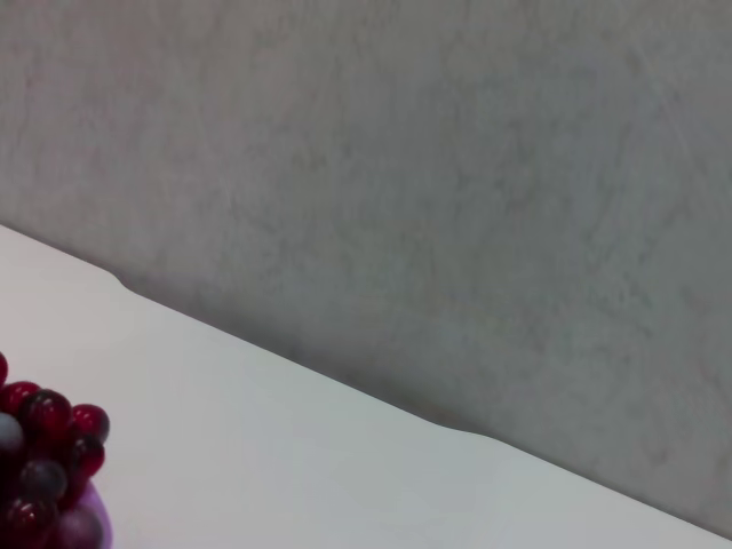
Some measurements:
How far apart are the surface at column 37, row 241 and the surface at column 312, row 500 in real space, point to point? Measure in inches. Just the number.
18.7

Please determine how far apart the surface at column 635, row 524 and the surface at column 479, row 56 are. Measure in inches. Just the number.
14.8

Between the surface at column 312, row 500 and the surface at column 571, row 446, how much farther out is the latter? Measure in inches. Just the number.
6.0

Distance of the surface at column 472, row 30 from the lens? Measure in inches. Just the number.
21.8

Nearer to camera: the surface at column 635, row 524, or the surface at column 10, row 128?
surface at column 635, row 524

